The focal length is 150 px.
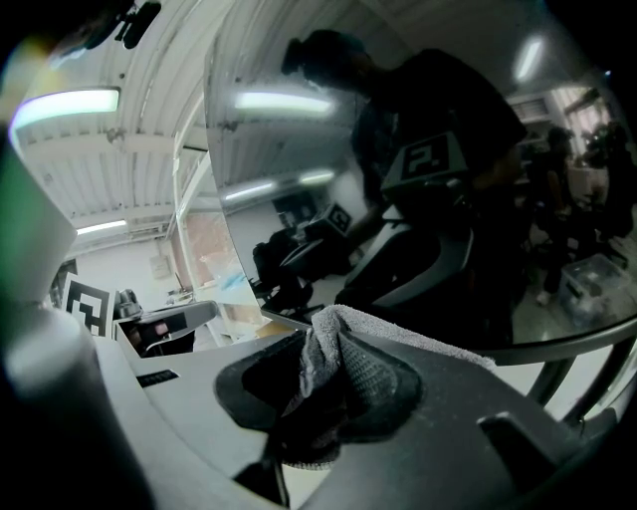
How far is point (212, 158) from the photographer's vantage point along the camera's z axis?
19.3 centimetres

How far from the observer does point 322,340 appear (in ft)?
0.30

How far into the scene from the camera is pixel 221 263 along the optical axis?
421 mm

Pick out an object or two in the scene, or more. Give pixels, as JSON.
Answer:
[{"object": "grey cloth", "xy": [328, 364]}]

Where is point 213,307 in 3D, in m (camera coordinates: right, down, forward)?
(-0.153, 0.073, 0.177)

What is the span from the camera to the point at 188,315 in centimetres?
13.9

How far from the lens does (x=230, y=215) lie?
0.679 ft

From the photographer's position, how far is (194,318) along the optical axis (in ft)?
0.48

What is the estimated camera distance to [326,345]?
0.09 meters

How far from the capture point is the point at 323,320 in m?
0.10

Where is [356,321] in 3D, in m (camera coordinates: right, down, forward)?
(0.024, 0.046, 0.100)
